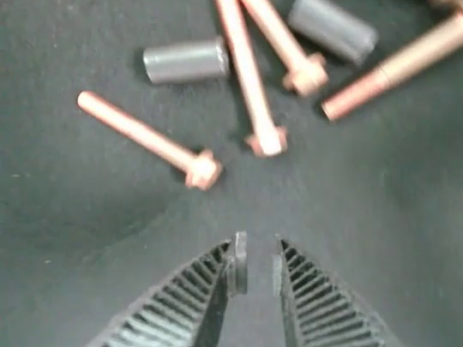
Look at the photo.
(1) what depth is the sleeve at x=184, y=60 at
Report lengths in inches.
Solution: 6.6 in.
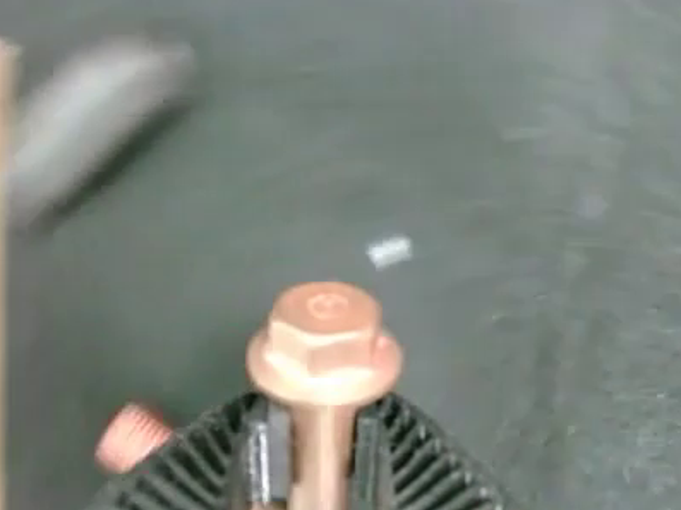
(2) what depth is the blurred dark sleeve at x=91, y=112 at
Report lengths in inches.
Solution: 6.0 in.
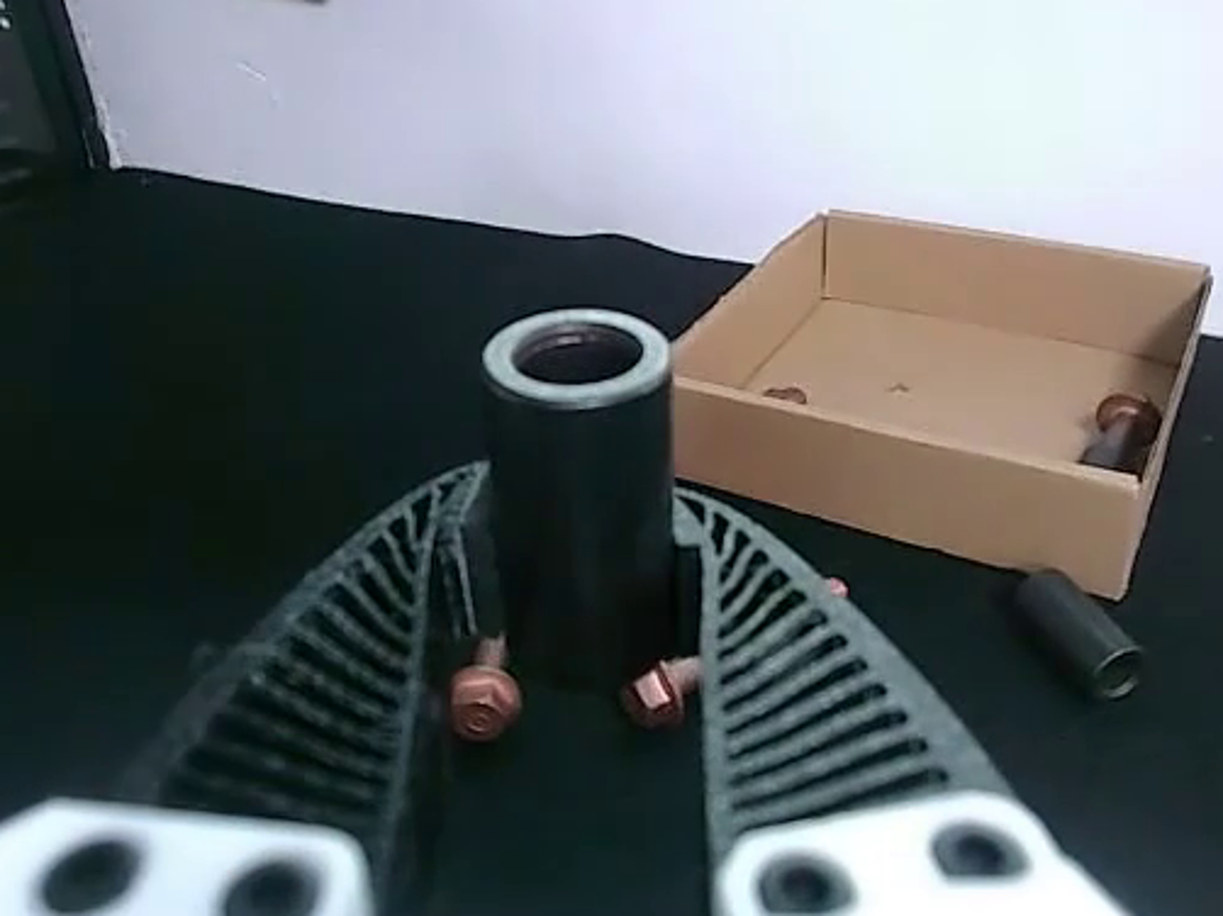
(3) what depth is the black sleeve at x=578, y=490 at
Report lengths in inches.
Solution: 4.3 in.
